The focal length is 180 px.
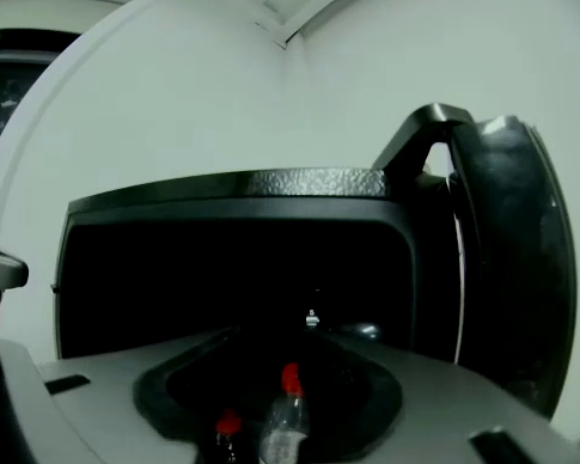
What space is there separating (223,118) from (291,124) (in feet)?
1.129

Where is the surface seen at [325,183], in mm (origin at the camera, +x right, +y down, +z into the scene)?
(21, -28, 105)

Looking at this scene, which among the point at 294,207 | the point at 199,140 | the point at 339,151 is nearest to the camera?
the point at 294,207

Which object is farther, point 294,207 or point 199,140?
point 199,140

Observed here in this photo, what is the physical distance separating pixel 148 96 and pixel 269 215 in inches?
28.43

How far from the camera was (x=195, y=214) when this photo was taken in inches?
4.32

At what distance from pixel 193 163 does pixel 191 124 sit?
157 millimetres

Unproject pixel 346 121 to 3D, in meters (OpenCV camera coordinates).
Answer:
(0.228, -0.437, 0.653)

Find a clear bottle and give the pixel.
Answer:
(278, 443)

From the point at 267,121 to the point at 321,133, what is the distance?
0.275m

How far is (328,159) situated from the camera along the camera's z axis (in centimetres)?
67.3

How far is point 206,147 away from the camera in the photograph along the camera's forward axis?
1.854ft

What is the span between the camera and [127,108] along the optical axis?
0.378m

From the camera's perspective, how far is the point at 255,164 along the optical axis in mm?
705

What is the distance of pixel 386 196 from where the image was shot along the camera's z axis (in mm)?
106

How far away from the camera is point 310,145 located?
2.415ft

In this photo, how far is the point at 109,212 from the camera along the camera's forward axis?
0.121m
